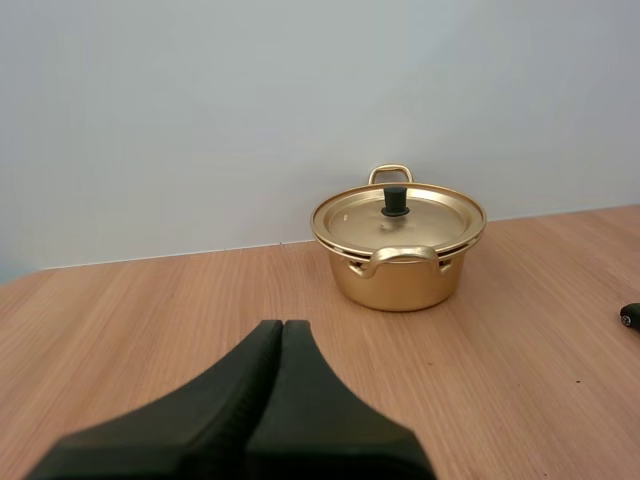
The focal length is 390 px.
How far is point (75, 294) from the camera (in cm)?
43.9
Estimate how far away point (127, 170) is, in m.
0.451
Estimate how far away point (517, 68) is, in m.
0.437
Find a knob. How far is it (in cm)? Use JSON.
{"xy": [395, 199], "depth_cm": 37.4}
